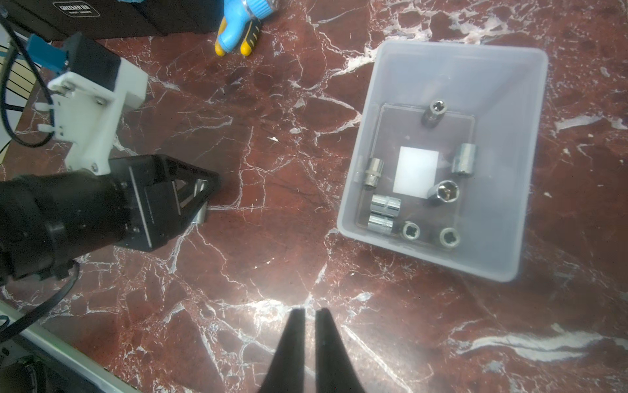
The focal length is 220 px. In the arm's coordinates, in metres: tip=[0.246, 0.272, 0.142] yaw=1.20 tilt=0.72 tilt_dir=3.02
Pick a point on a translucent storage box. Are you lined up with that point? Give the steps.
Translucent storage box: at (458, 51)
Spot straight below the gripper: (338, 281)
Offset right in the image ~ 0.099 m
Offset up in the image ~ 0.160 m
Image right, in the arm's axes = (cos(yaw), sin(yaw)) = (cos(1.20), sin(1.20)) = (0.362, 0.932)
Image up, in the arm's axes = (-sin(yaw), cos(yaw)) = (-0.932, 0.362)
Move = offset right * image right + offset up * image up = 0.099 * (0.362, 0.932) + 0.160 * (-0.932, 0.362) = (-0.113, 0.150) m
Goal = tip + move = (0.246, 0.272) + (-0.113, 0.150) = (0.133, 0.422) m
Length of the move = sqrt((-0.113)**2 + 0.150**2) = 0.188 m
Lined up (within 0.02 m)? 0.188 >= 0.02, so no
